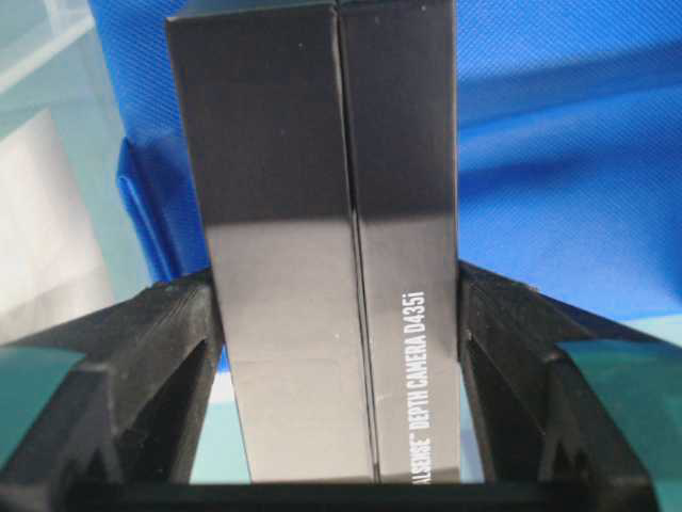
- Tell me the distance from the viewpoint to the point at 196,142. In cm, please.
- 12.8 centimeters
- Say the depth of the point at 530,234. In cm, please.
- 24.5 centimeters
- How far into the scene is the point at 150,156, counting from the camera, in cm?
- 21.3 centimeters
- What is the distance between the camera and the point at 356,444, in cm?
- 16.1 centimeters
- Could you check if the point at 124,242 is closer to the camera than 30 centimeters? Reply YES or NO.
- YES
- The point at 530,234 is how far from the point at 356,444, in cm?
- 11.8 centimeters
